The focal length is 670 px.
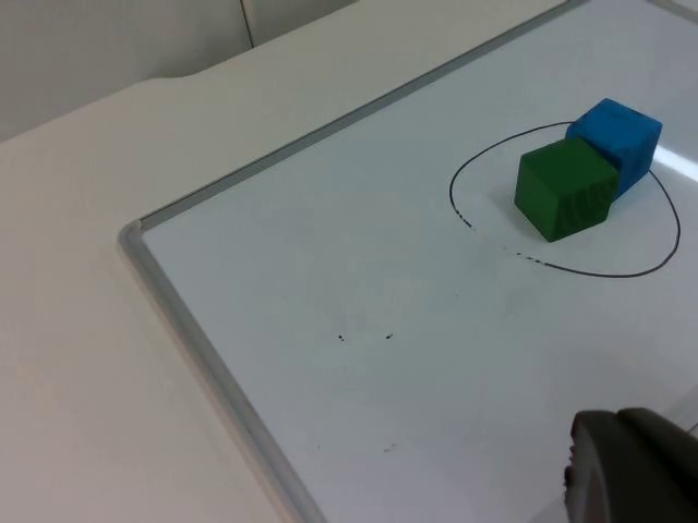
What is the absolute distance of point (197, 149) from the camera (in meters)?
0.619

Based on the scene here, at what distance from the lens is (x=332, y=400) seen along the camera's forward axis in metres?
0.431

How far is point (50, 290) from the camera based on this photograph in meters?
0.524

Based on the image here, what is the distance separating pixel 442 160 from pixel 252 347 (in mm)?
233

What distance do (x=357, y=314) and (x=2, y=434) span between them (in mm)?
247

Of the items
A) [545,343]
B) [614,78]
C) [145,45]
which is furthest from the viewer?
[145,45]

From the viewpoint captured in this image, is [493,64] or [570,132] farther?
[493,64]

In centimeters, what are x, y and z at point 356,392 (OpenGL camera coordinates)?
(0.2, -7.8, -43.3)

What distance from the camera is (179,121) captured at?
0.653m

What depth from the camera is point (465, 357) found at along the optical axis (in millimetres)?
441

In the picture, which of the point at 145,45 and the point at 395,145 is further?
the point at 145,45

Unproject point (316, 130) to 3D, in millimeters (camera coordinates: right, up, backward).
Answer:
(-34, 132, -617)

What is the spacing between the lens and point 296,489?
39.5cm

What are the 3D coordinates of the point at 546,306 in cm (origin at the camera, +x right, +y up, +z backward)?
(13.3, -2.3, -46.1)

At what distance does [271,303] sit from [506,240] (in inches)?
7.18

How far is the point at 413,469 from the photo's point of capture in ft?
1.298

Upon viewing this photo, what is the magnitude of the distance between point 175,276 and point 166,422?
0.417 feet

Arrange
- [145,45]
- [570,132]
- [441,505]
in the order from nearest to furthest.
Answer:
[441,505], [570,132], [145,45]

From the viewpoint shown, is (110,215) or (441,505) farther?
(110,215)

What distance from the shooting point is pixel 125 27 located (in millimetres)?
657

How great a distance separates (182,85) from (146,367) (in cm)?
34.6

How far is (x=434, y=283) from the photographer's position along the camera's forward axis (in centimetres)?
48.5

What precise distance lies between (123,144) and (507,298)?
0.392 m
